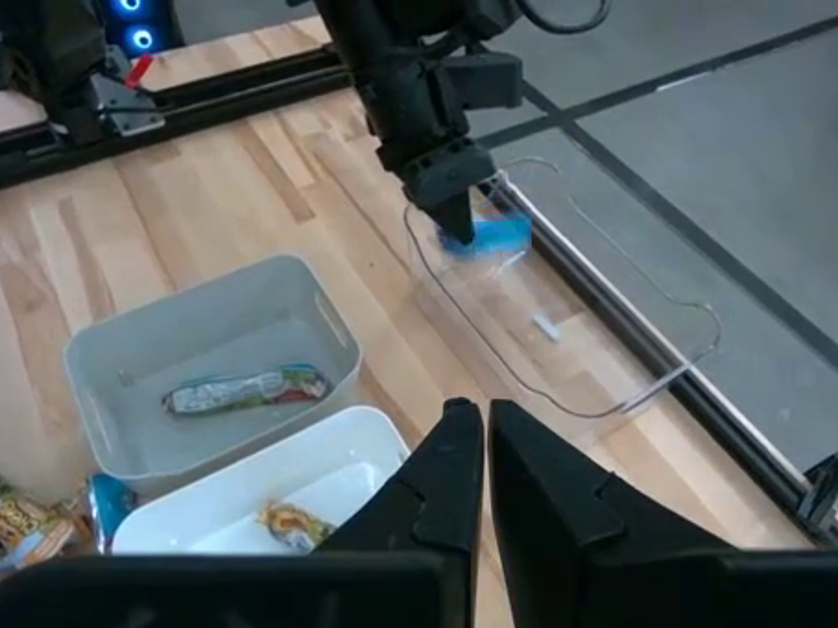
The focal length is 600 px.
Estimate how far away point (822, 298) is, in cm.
182.7
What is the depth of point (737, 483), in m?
0.512
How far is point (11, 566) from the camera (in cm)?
41.7
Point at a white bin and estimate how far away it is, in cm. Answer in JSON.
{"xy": [251, 322], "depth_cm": 54.4}
